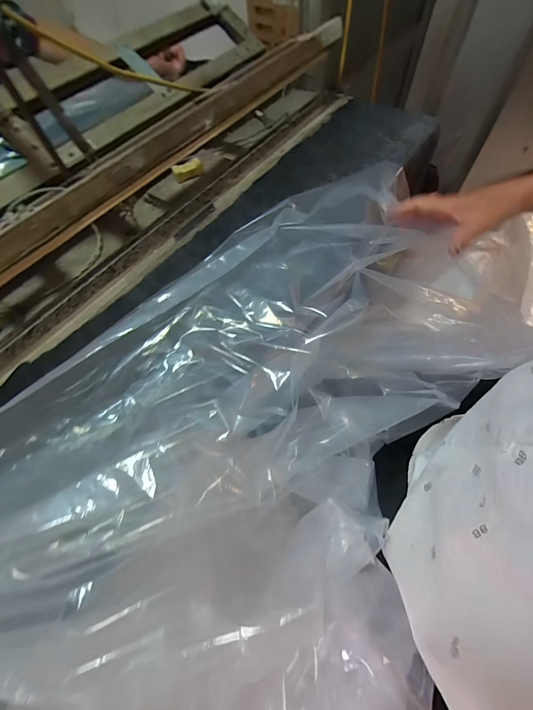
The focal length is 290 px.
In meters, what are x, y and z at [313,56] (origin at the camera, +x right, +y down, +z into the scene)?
(0.092, -0.587, 0.573)

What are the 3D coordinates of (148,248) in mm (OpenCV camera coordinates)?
(-180, -162, 443)

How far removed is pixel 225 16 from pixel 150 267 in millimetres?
630

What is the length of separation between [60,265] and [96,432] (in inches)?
11.71

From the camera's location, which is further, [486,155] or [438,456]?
[486,155]

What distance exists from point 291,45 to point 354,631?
35.04 inches

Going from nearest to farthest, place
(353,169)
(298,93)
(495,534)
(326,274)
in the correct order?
(495,534), (326,274), (353,169), (298,93)

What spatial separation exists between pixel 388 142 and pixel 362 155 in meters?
0.07

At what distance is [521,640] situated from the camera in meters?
0.16

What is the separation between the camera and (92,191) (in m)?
0.34

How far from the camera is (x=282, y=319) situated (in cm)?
37.5

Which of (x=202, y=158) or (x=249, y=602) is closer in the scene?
(x=249, y=602)

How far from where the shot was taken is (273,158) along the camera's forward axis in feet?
1.82

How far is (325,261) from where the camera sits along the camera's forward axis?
16.16 inches

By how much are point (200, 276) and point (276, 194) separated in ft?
0.84

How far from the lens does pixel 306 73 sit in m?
0.60

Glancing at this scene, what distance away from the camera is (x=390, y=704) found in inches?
9.70

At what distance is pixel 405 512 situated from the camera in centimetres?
32.1

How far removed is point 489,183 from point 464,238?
1389mm

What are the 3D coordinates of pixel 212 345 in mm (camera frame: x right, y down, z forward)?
(-66, -12, 358)

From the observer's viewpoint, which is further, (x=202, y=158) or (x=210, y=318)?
(x=202, y=158)

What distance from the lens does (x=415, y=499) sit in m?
0.32

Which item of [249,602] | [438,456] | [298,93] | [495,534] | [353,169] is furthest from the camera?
[298,93]
